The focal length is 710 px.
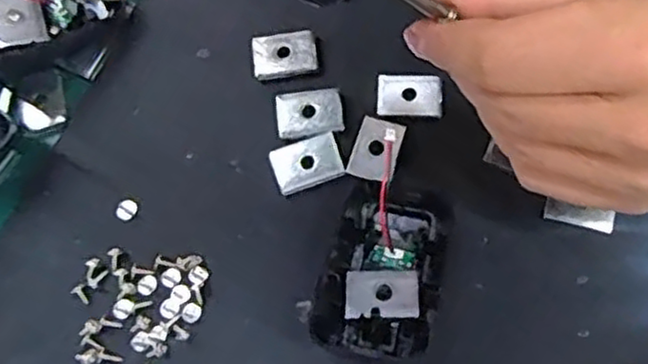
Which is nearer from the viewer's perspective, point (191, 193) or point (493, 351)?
point (493, 351)

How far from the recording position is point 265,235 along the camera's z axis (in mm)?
301

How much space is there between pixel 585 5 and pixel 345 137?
139 mm

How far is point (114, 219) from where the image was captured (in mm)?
312

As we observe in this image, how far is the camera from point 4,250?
316 mm

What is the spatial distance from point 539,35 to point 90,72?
0.226m

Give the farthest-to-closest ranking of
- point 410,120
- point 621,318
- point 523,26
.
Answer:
point 410,120
point 621,318
point 523,26

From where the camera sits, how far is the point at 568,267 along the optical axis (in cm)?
27.8

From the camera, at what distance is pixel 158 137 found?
32.1cm

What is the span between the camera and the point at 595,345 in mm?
269

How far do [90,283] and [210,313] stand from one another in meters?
0.051

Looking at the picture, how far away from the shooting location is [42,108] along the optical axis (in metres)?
0.340

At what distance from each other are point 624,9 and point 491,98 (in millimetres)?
46

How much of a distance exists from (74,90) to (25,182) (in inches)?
1.79

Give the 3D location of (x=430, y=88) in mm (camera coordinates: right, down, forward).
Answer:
(47, -41, 301)

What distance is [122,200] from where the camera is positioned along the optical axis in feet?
1.034

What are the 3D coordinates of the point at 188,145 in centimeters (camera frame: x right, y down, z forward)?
(-5.8, -1.6, 31.8)

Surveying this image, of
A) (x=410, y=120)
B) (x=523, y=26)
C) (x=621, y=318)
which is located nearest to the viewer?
(x=523, y=26)

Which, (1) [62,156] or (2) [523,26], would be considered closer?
(2) [523,26]

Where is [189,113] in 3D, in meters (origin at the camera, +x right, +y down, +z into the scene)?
(-0.058, -0.031, 0.321)

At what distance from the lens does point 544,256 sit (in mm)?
280

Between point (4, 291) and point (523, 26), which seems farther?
point (4, 291)

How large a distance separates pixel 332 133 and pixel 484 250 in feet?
0.266
